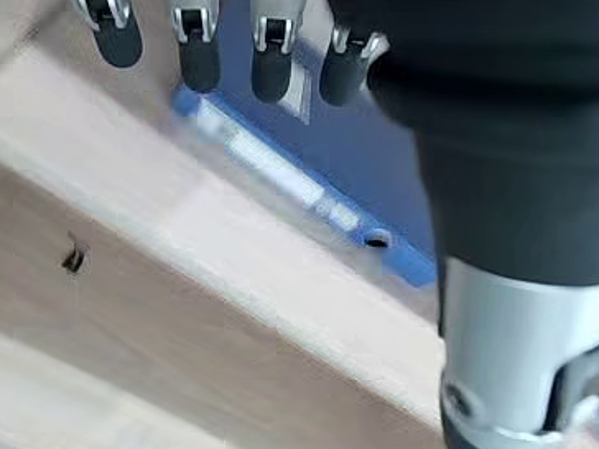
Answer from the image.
Between the spot at (2, 32) and the spot at (405, 380), the one that lies farther from the camera is the spot at (405, 380).
The estimated distance from the spot at (170, 130) to the spot at (2, 32) is 13.0 cm.
In this image, the depth of the spot at (374, 420) is roughly 92.5 cm.
Checking the spot at (586, 334) against the spot at (76, 60), the one with less depth is the spot at (586, 334).
In this image, the depth of the spot at (297, 226) is roughly 40.9 cm.
The camera depth at the spot at (170, 130) is 35.9 cm.
